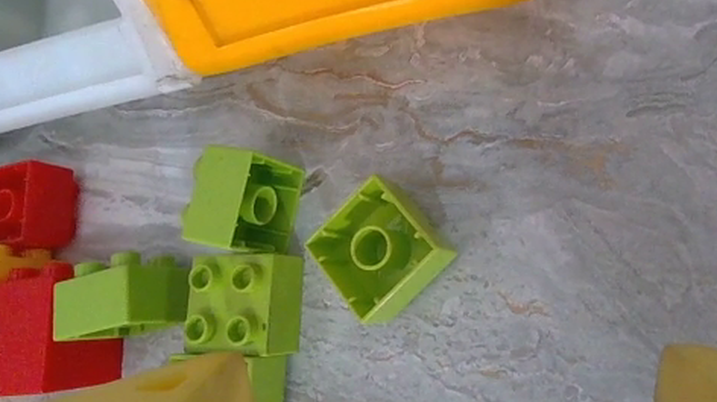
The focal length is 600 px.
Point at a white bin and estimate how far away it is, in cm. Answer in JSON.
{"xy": [47, 46], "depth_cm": 20.8}
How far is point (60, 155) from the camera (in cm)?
25.6
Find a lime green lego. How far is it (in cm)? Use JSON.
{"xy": [379, 251], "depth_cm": 18.7}
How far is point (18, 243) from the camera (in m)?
0.221
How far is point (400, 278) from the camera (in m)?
0.182
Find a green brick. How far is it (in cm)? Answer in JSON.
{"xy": [243, 296], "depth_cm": 18.8}
